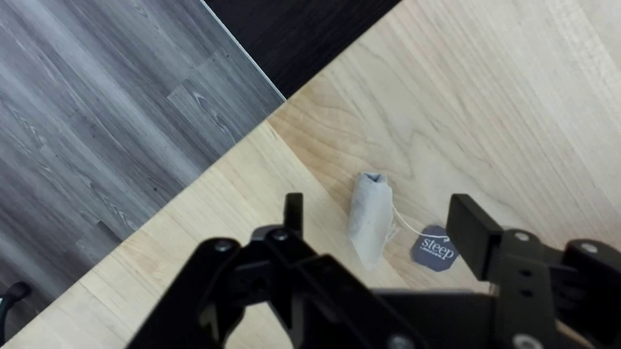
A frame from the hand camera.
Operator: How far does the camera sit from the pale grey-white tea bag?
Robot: 195 millimetres
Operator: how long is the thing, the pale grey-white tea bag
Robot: 58 millimetres
